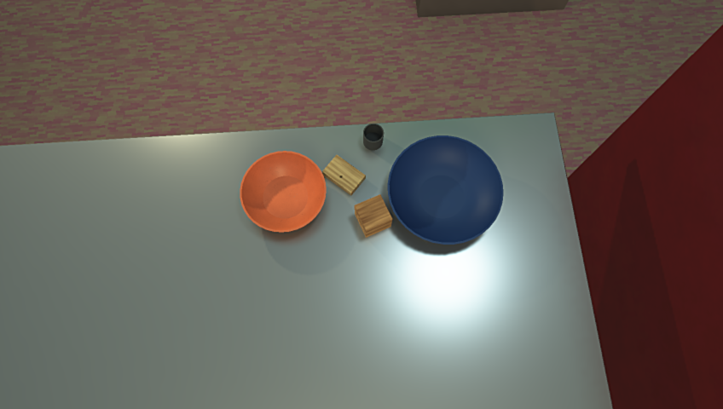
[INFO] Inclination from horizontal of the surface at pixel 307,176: 41 deg
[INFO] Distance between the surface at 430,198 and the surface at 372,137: 15.1 cm
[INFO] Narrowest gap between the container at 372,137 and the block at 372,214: 9.7 cm
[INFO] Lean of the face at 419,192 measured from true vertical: 88 deg
